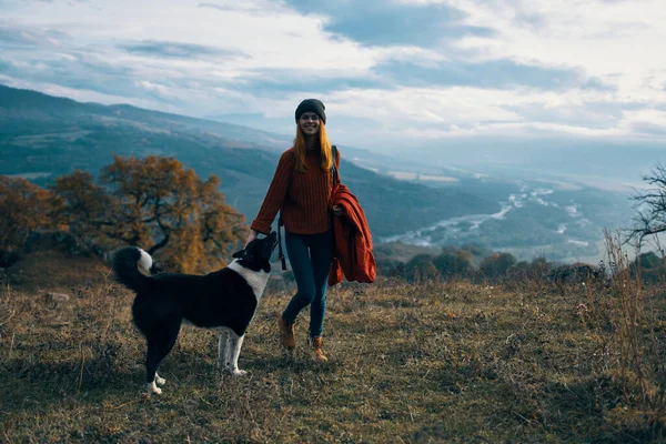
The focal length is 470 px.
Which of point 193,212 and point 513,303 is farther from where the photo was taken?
point 193,212

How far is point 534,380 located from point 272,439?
7.99ft

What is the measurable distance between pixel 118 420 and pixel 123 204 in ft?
110

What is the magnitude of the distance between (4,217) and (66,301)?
105ft

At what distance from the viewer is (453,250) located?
4875 centimetres

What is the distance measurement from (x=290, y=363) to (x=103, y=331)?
7.87 ft

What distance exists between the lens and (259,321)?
21.1 ft

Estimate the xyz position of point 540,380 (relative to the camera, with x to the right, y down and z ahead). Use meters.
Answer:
(1.87, 1.43, 4.25)

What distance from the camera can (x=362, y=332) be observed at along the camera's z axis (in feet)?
19.6

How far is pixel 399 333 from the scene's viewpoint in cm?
579

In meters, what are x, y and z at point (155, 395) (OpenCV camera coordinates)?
(-1.57, 1.54, 4.17)

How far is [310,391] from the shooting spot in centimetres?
423

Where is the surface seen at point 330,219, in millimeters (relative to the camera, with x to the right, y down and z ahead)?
(-27, -27, 4625)

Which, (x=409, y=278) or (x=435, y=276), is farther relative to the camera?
(x=409, y=278)

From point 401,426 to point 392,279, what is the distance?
19.2ft

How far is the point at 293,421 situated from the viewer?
3.72 meters

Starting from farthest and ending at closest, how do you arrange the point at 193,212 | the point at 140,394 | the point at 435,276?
the point at 193,212, the point at 435,276, the point at 140,394

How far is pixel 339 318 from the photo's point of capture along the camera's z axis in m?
6.51

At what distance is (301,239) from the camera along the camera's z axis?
4.55 meters

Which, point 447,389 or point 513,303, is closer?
point 447,389

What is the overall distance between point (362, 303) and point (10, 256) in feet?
110

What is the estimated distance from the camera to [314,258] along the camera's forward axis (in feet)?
15.4

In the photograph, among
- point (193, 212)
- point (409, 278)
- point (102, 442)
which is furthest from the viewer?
point (193, 212)
